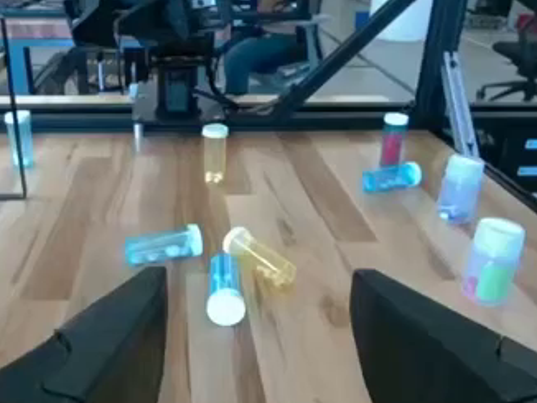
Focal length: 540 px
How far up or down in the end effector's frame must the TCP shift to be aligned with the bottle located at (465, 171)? 0.088 meters down.
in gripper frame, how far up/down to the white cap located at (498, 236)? 0.097 meters down.
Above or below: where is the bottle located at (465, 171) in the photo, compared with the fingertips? Above.
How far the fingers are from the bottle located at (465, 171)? 0.446 meters.
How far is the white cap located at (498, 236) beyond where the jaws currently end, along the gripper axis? 0.252 meters.
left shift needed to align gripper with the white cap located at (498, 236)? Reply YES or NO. NO.
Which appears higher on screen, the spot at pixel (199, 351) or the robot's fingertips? The robot's fingertips.
